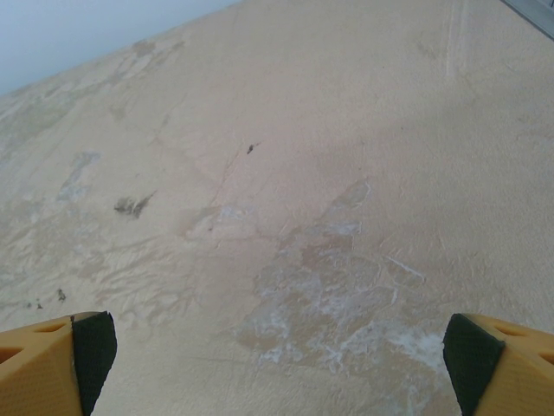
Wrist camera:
What is the depth value of the spot at (x=185, y=305)?
It's 19.6 cm away.
Need depth of the spot at (x=80, y=121) from the camera.
Approximately 35.0 cm.
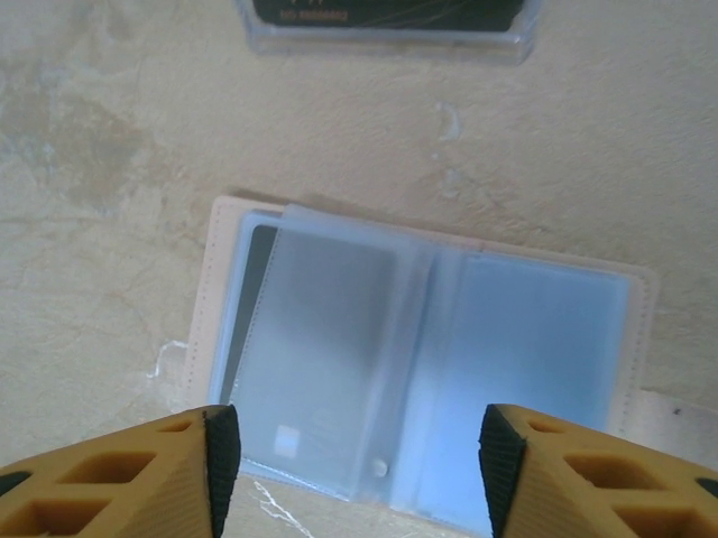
What is the depth value of the spot at (x=406, y=311)?
It's 15.7 cm away.
Need depth of the spot at (x=574, y=27) from the camera.
Approximately 15.5 cm.
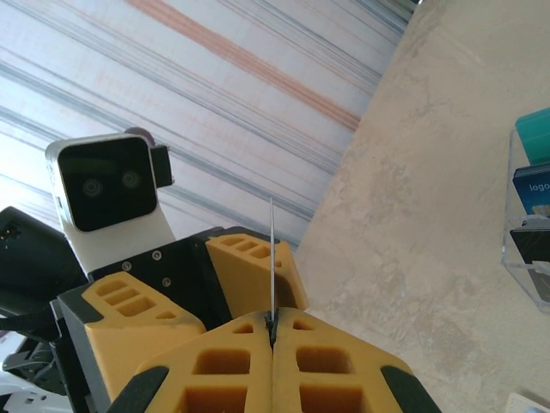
What is the depth value of the spot at (x=422, y=77)?
It's 53.4 cm away.
Need depth of the spot at (x=182, y=27) from the camera.
Approximately 64.3 cm.
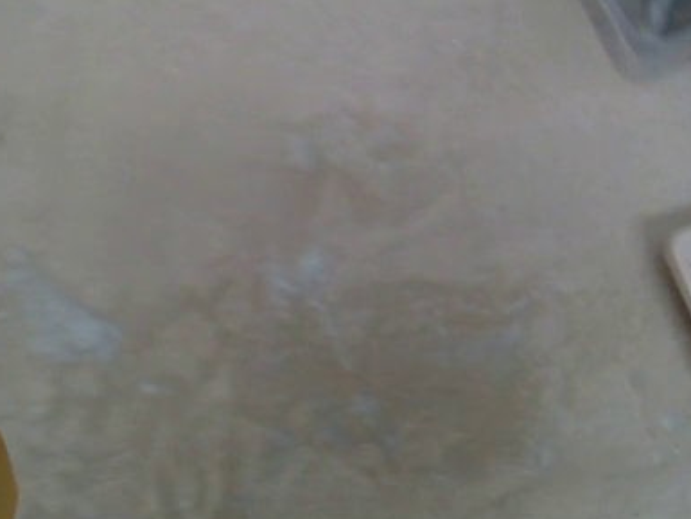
What is the depth value of the spot at (x=239, y=99)?
It's 16.6 cm away.
Need depth of the spot at (x=34, y=261) from the camera.
Approximately 16.1 cm.
